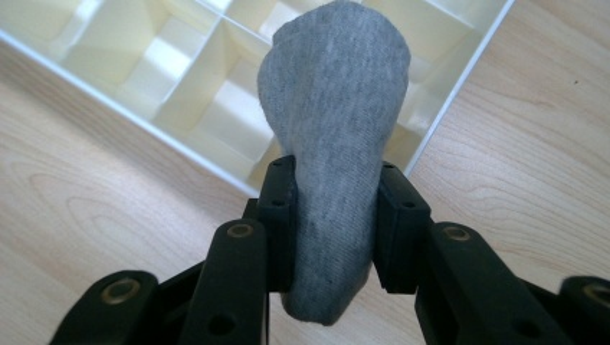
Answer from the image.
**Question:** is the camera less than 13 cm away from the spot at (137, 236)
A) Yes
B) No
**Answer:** B

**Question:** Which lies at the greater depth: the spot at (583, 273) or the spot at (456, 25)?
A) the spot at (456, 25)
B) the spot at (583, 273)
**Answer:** B

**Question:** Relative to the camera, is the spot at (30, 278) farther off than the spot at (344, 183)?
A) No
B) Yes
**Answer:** B

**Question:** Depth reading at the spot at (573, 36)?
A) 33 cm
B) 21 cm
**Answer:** B

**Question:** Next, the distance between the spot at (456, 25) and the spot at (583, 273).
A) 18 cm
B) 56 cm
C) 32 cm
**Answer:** A

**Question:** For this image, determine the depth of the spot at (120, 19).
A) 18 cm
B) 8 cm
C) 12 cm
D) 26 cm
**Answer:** A

